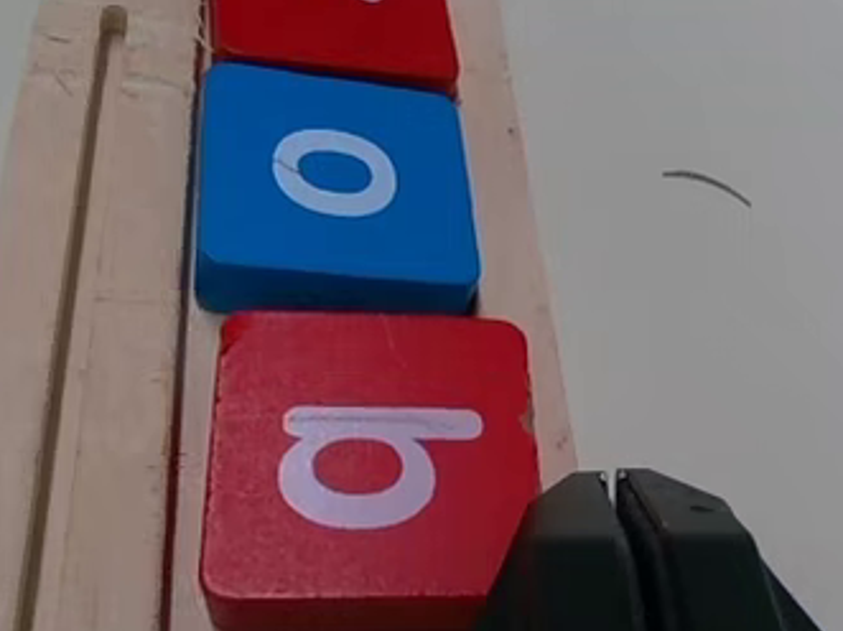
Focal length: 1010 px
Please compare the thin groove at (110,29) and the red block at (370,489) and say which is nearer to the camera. Going with the red block.
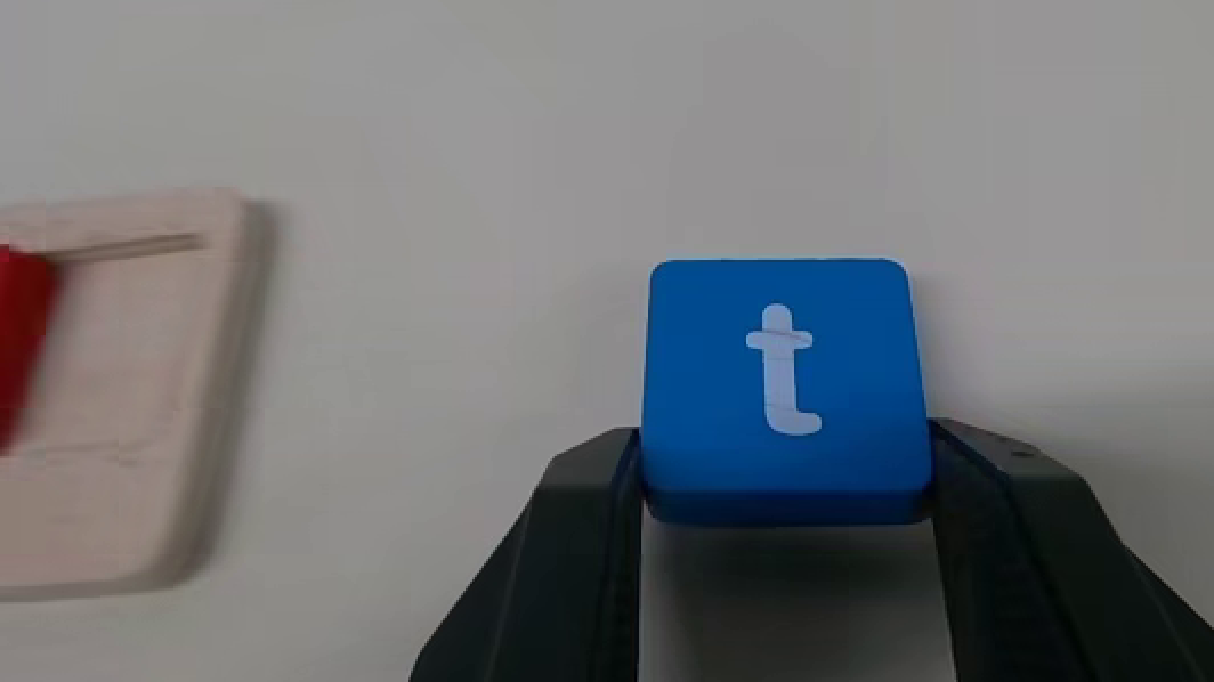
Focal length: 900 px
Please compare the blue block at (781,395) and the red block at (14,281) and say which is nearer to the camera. Going with the blue block.
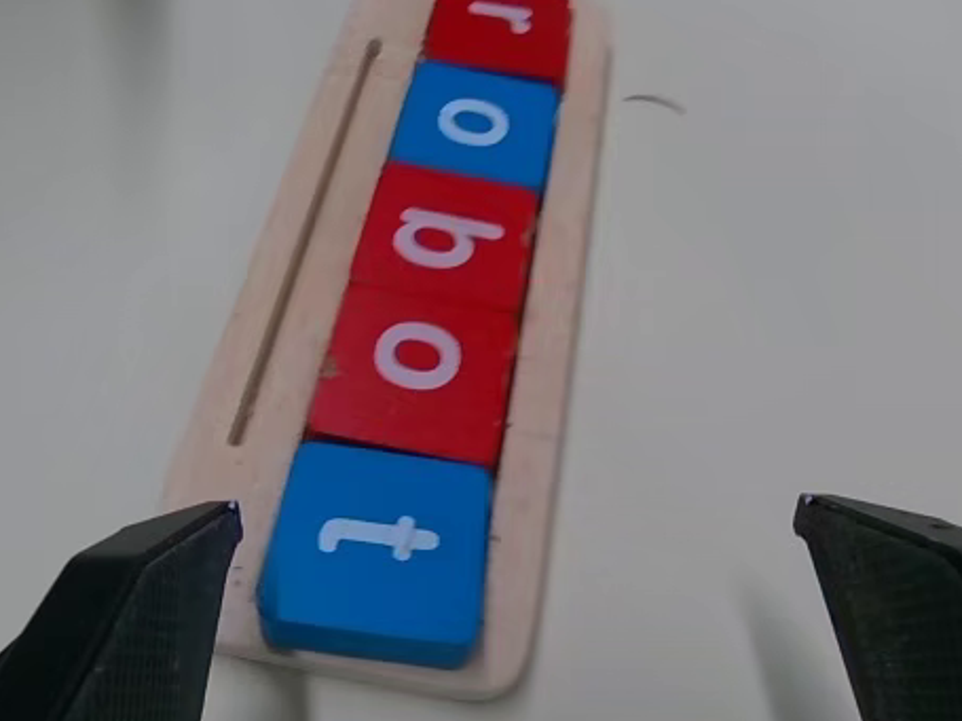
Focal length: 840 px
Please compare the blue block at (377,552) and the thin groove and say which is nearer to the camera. Going with the blue block.
